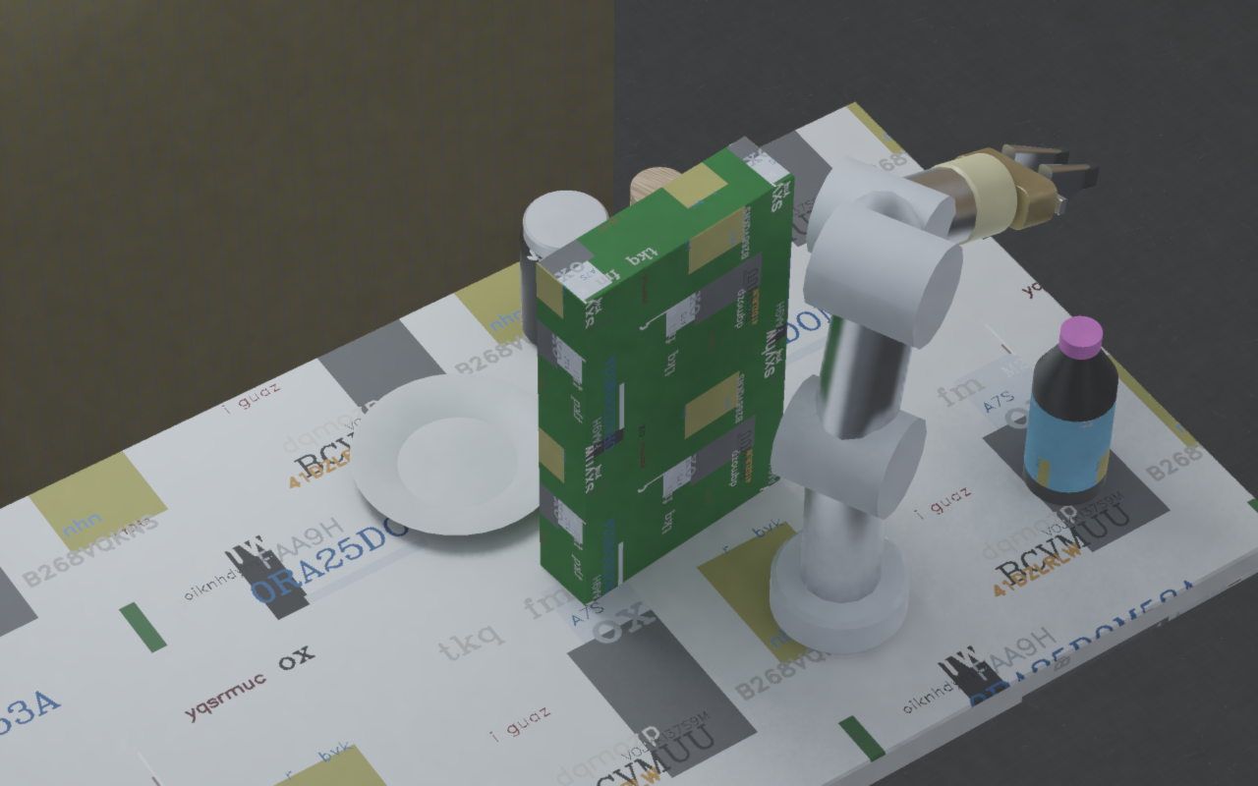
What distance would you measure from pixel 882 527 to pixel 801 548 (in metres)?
0.07

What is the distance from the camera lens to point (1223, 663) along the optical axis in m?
4.16

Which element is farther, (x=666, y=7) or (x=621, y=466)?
(x=666, y=7)

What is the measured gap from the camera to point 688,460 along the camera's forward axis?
10.305 feet

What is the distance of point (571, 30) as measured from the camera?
151.13 inches

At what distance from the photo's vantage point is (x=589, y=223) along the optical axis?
10.699 feet

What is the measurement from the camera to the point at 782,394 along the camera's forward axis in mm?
3177

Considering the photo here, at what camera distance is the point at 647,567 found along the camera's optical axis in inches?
125.64

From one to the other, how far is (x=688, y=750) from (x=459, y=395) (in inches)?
14.24

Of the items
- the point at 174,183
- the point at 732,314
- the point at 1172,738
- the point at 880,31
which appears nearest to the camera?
the point at 732,314

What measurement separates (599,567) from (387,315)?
84.7 cm

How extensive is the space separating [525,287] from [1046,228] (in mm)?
1345

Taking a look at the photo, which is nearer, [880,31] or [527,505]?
[527,505]

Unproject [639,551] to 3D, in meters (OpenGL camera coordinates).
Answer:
(0.007, -0.113, -3.170)

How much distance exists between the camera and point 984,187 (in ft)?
10.51

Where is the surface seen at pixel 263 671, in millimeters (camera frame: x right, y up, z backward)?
(-257, -196, -3125)

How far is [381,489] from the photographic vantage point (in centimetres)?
322.3

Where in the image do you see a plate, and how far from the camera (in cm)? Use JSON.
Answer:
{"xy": [450, 454], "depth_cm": 325.7}
